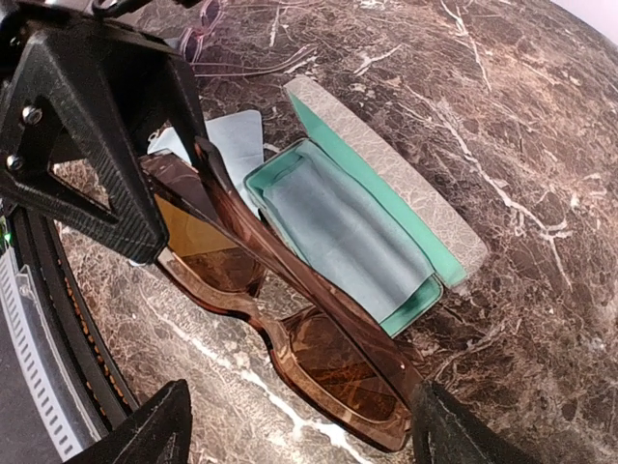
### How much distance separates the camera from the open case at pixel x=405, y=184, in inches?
It's roughly 6.3 inches from the lens.

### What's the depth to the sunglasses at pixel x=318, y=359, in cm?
Around 11.1 centimeters.

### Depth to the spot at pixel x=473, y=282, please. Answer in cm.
Roughly 21.3 centimeters.

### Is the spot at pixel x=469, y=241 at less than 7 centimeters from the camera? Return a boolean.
False

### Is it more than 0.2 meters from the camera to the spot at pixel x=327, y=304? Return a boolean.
False

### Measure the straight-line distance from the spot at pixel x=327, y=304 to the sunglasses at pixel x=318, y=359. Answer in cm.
Close to 2.1 centimeters.

